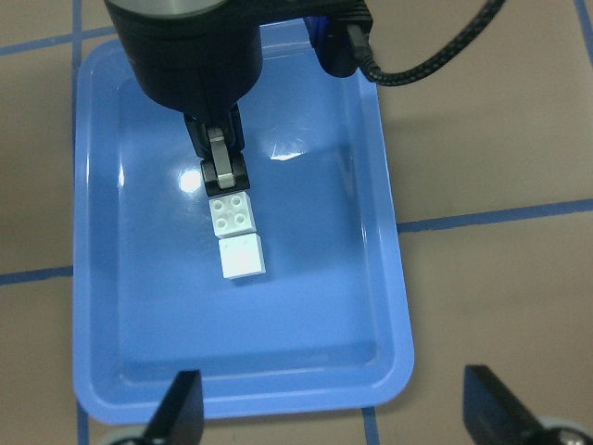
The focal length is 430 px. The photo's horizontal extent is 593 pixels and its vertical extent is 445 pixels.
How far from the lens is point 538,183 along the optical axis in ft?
1.17

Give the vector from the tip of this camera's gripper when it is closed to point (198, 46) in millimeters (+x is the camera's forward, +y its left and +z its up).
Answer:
(50, 60, 143)

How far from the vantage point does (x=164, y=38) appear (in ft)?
0.67

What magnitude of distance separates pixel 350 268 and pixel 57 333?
0.26 metres

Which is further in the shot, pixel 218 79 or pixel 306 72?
pixel 306 72

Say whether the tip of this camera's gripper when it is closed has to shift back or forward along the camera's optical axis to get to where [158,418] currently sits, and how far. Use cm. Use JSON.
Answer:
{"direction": "back", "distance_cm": 4.5}

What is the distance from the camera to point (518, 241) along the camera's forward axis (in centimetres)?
34.8

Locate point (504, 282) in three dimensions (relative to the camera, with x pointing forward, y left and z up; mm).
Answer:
(343, -164, -48)

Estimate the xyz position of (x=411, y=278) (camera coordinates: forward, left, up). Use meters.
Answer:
(0.352, -0.093, -0.046)

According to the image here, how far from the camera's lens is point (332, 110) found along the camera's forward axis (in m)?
0.39

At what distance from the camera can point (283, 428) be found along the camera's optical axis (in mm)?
341

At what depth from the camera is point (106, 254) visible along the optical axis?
1.225 ft

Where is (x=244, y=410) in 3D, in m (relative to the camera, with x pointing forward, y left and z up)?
(0.318, 0.040, -0.138)

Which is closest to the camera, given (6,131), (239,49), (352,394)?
(239,49)

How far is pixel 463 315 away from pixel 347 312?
91 mm

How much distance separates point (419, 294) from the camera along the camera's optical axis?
0.35m

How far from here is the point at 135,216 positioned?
389 mm

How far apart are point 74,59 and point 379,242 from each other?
0.35m

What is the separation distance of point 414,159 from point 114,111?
28.3cm

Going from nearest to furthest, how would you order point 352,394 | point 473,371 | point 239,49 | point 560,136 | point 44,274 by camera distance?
point 473,371 → point 239,49 → point 352,394 → point 560,136 → point 44,274

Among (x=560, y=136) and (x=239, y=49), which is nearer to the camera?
(x=239, y=49)

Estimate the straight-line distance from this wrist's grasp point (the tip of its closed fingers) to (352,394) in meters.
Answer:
0.17

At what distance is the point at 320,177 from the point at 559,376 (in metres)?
0.24

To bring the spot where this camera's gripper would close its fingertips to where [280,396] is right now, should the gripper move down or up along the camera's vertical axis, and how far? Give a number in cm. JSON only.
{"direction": "down", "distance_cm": 7.0}

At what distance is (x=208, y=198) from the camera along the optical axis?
1.264 feet

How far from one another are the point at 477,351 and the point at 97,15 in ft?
1.57

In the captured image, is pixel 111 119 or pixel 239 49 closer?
pixel 239 49
